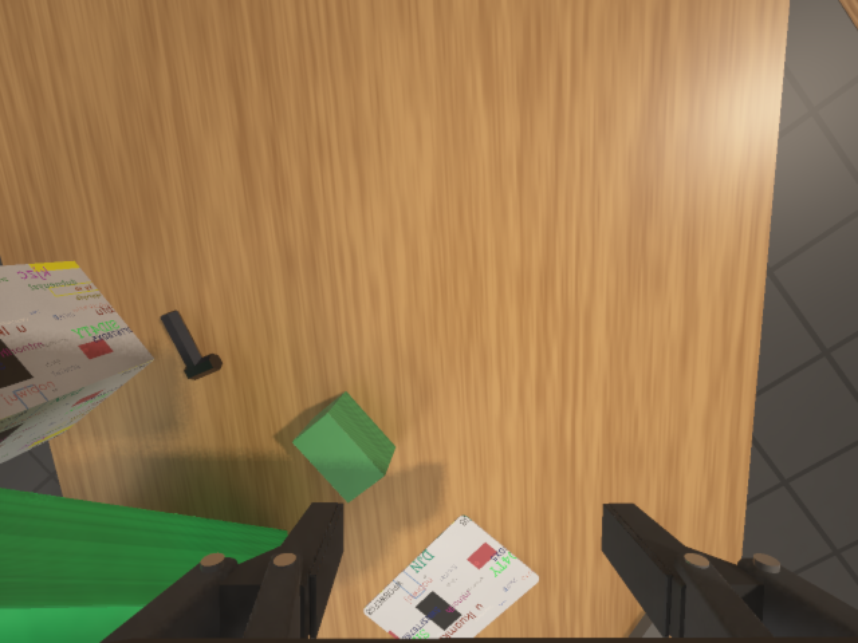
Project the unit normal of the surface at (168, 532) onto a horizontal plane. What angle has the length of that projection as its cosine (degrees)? 0
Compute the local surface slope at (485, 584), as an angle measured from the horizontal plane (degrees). 0
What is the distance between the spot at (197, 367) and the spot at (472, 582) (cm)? 18.0
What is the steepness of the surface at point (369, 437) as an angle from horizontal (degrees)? 90
